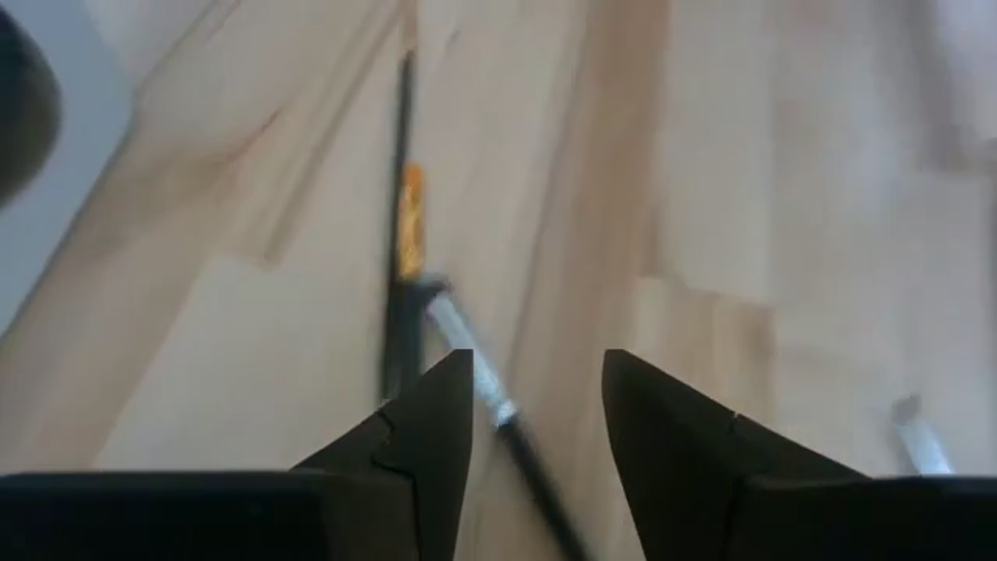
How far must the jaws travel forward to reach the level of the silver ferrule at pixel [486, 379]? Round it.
3 centimetres

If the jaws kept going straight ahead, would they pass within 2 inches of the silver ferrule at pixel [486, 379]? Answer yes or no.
yes

